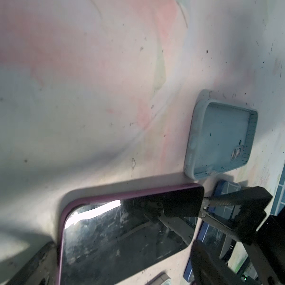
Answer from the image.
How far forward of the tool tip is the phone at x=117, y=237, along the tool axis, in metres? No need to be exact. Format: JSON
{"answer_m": 0.02}
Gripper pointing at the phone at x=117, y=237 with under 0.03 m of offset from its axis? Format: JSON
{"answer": true}
